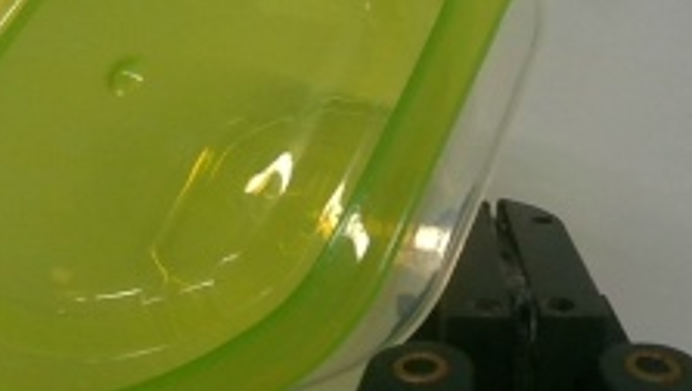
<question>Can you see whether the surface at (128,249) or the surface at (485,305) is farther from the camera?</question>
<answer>The surface at (128,249).</answer>
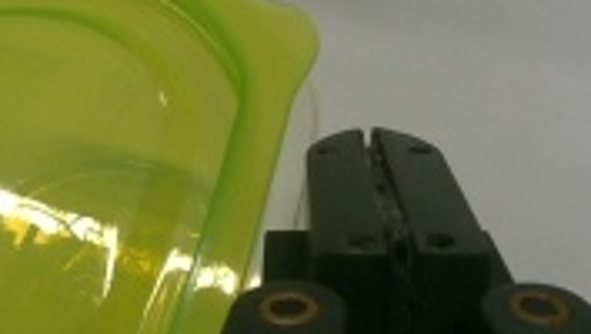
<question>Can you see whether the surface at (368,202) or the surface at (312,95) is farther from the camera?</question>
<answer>The surface at (312,95).</answer>
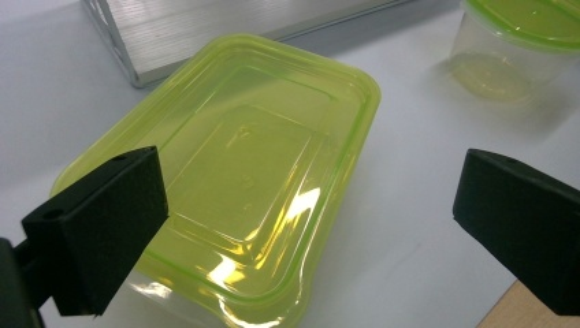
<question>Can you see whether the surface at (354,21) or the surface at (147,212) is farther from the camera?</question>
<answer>The surface at (354,21).</answer>
